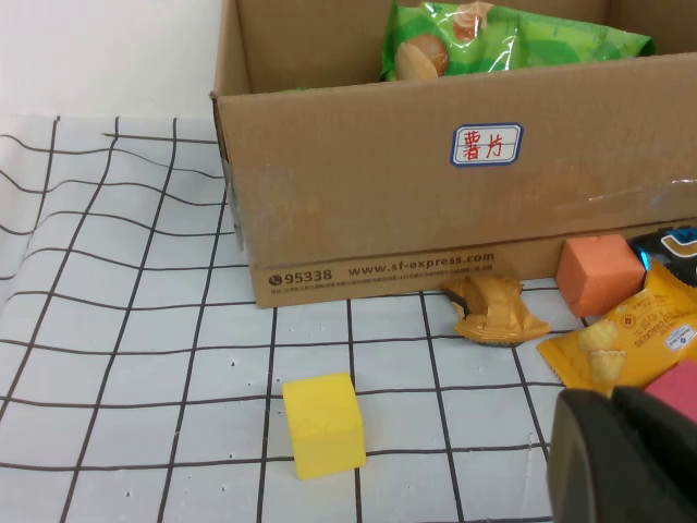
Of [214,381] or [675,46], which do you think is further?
[675,46]

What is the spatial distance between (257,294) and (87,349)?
0.111 meters

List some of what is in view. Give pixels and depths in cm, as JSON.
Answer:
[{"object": "small orange packet", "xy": [626, 338], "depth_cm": 35.8}]

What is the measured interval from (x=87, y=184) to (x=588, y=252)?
0.385 metres

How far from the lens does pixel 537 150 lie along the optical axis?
0.372 meters

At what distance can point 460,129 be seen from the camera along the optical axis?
0.357 metres

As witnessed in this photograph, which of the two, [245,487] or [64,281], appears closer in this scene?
[245,487]

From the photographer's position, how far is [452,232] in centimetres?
40.5

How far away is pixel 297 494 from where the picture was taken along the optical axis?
33.1 centimetres

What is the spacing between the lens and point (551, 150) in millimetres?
373

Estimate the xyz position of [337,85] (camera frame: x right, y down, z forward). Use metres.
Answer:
(-0.007, -0.156, 0.550)

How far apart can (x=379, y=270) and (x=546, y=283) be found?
4.47 inches

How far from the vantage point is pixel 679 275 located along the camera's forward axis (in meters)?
0.383

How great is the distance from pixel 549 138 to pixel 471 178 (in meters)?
0.047

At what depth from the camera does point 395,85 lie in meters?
0.339

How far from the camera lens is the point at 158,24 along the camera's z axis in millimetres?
537

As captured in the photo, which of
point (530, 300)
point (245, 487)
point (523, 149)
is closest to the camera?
point (245, 487)

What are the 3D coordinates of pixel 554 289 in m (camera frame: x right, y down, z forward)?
(0.138, 0.012, 0.433)
